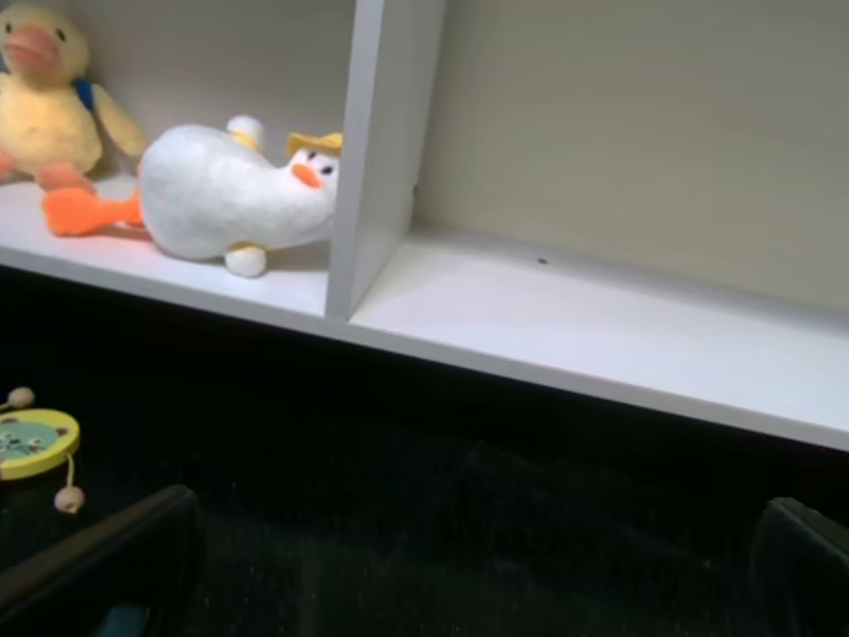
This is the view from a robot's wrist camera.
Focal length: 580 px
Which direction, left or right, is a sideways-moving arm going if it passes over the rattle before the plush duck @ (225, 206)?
right
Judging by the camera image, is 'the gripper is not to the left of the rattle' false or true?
true
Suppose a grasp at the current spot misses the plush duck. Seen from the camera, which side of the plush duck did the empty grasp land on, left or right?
right
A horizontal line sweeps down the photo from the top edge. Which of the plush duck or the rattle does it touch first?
the plush duck
